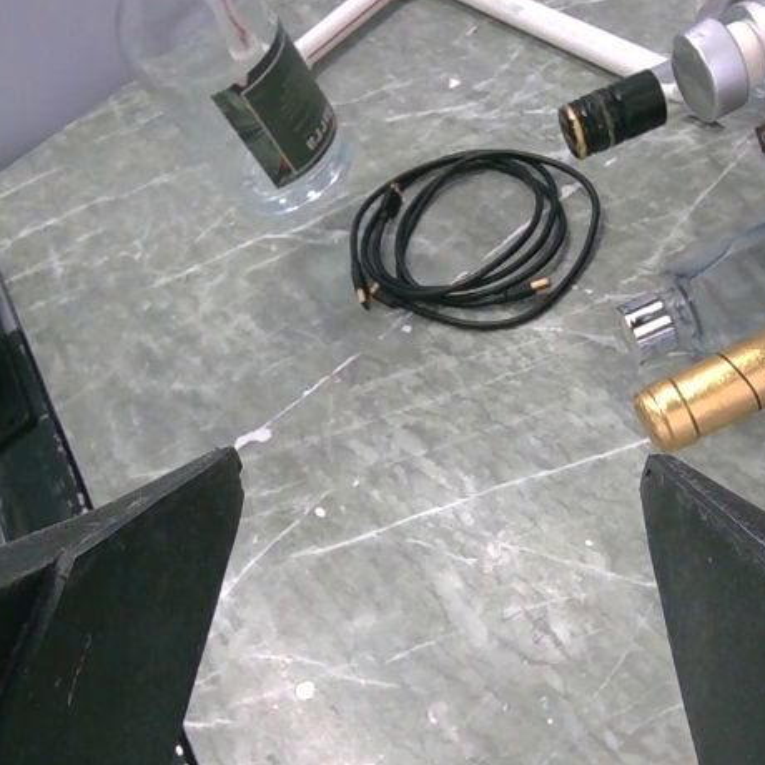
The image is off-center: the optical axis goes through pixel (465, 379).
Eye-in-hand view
What are the coordinates, in cm, of the wine bottle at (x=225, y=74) in a camera-centered frame with axes x right, y forward, z up? [-13.9, 41.7, 17.7]
